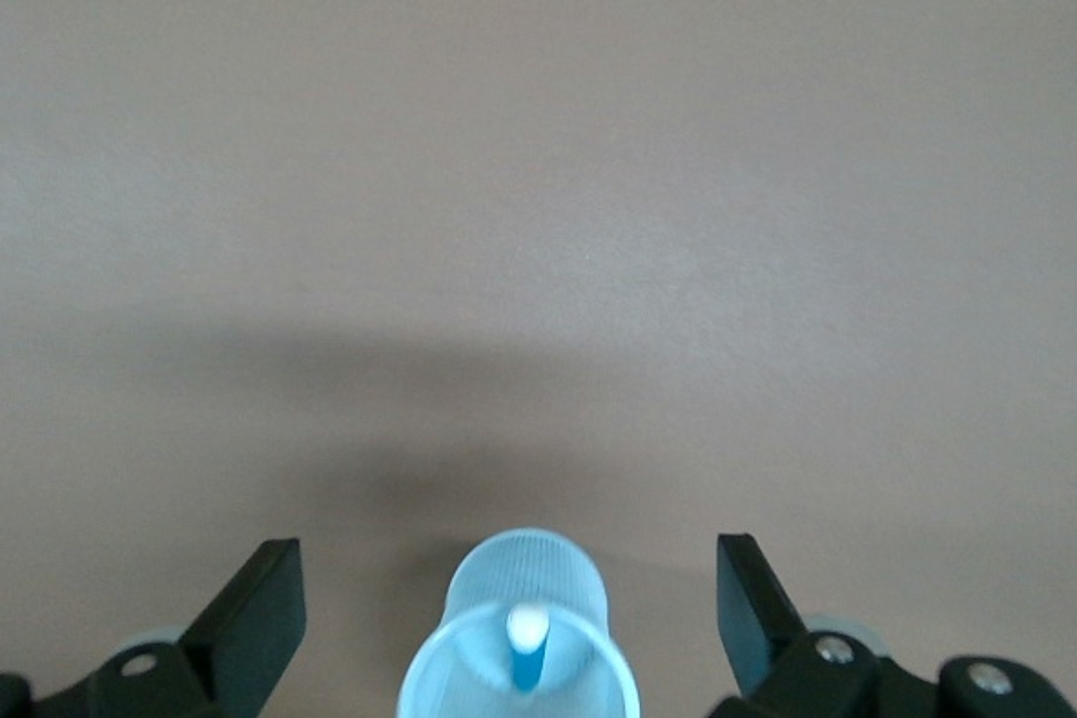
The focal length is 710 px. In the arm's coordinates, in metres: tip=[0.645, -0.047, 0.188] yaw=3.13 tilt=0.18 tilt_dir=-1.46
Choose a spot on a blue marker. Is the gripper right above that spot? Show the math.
Blue marker: at (529, 622)
Spot straight below the gripper: (541, 433)
Gap right in the image ≈ -0.001 m
Gap up in the image ≈ -0.051 m
Image right, in the arm's axes = (cos(yaw), sin(yaw)) = (cos(3.13), sin(3.13)) = (-1.000, 0.012)
Image up, in the arm's axes = (-sin(yaw), cos(yaw)) = (-0.012, -1.000)
Move = gap right · image right + gap up · image up = -0.001 · (-1.000, 0.012) + (-0.051) · (-0.012, -1.000) = (0.002, 0.051) m
New position = tip + move = (0.645, -0.047) + (0.002, 0.051) = (0.647, 0.004) m
Length of the move = √(0.002² + 0.051²) = 0.051 m
Lined up (within 0.02 m)? 0.051 ≥ 0.02, so no
